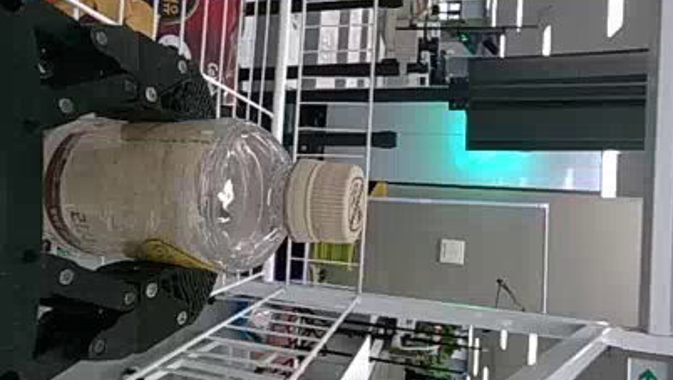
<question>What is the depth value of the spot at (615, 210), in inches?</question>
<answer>The spot at (615, 210) is at a depth of 66.7 in.</answer>
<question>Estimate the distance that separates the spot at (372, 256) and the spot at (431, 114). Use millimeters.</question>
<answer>Measured in 3D, the distance from the spot at (372, 256) to the spot at (431, 114) is 881 mm.</answer>
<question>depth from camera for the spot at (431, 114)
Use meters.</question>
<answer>Measured from the camera, the spot at (431, 114) is 2.086 m away.</answer>
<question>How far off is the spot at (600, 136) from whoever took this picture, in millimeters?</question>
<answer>From the lens, the spot at (600, 136) is about 1159 mm away.</answer>
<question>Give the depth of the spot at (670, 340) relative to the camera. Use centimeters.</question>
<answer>The z-distance from the camera to the spot at (670, 340) is 28.3 cm.</answer>
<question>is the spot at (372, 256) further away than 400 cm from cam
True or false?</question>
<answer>False.</answer>
